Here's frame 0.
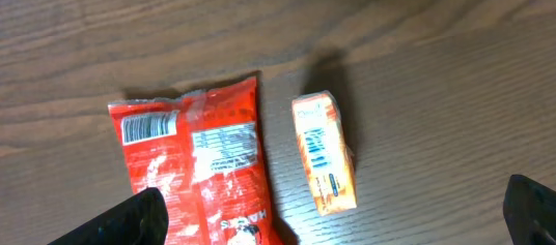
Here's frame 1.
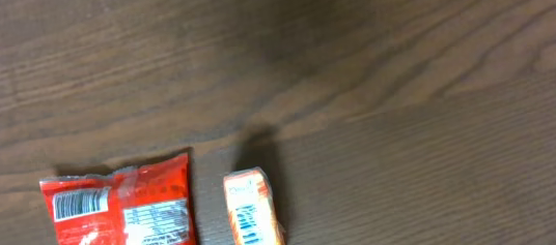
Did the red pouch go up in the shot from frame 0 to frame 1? no
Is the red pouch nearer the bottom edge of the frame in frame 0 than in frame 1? no
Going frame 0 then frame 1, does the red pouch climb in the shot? no
